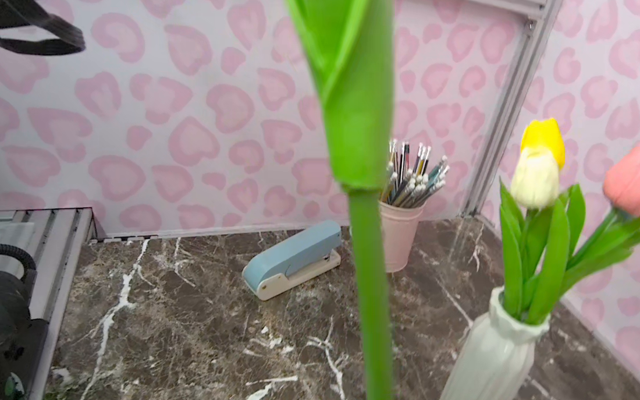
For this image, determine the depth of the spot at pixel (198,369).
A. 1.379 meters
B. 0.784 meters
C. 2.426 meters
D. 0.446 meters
D
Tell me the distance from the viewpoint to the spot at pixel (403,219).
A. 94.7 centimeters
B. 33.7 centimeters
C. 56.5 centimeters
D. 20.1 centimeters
C
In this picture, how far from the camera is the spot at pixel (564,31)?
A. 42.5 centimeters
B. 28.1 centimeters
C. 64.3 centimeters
C
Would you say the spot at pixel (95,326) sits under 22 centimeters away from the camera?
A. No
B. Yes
A
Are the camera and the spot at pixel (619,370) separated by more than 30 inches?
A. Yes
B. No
B
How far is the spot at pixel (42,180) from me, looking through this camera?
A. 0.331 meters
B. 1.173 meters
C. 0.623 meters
C
